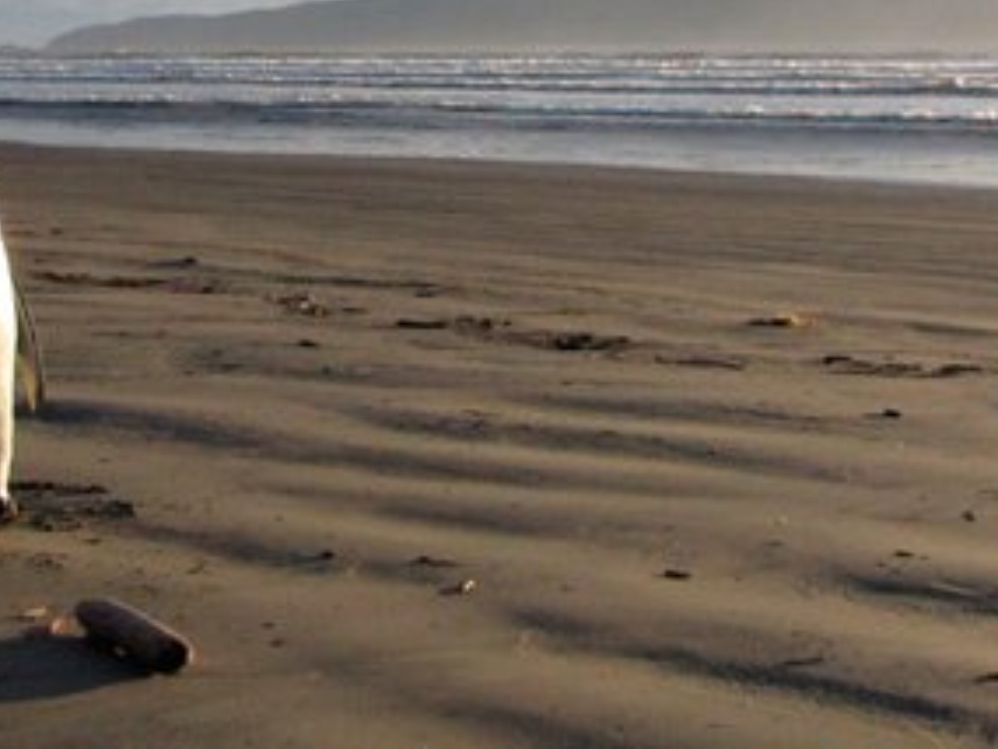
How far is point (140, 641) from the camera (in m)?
3.797
